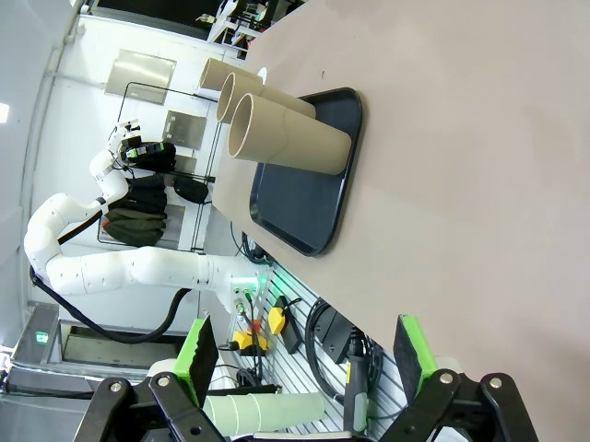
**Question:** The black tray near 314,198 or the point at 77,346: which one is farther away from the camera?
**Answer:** point at 77,346

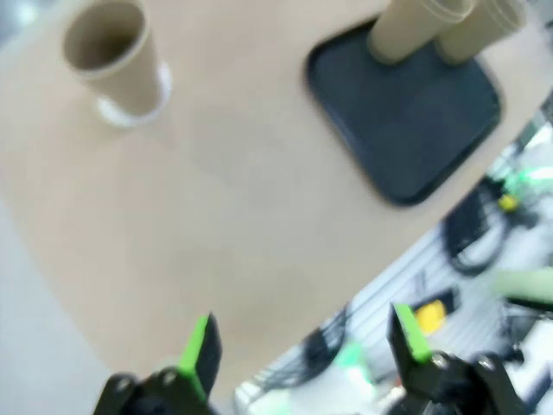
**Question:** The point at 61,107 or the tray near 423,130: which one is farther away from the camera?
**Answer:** tray near 423,130

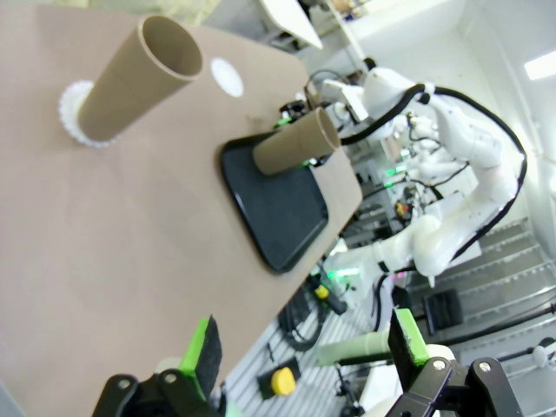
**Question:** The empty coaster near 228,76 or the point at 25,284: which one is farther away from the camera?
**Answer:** empty coaster near 228,76

